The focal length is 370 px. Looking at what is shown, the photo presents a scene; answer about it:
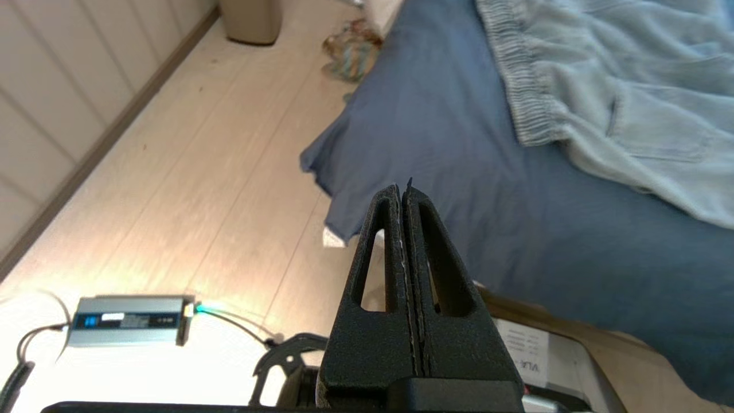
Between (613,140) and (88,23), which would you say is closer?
(613,140)

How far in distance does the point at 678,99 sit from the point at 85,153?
4.192 feet

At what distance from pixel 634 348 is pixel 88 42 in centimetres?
156.6

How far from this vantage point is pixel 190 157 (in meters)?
1.087

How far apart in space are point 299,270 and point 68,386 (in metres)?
0.574

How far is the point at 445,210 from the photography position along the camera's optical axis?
0.406 metres

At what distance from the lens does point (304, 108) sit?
119.4 centimetres

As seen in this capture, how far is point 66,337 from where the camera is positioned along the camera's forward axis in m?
0.877

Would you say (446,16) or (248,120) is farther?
(248,120)

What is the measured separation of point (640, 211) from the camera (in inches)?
15.80

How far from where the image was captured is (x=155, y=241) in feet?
3.238

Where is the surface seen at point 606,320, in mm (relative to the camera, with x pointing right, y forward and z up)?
(326, 504, -148)

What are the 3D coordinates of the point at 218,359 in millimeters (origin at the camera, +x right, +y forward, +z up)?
(-356, 889, -354)

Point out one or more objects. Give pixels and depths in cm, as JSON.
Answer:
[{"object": "shorts", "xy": [625, 92], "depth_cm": 41.7}]

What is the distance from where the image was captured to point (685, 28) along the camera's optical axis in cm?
48.9

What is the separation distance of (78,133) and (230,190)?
0.405 m

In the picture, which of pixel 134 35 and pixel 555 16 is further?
pixel 134 35

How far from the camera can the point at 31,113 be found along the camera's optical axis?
32.63 inches
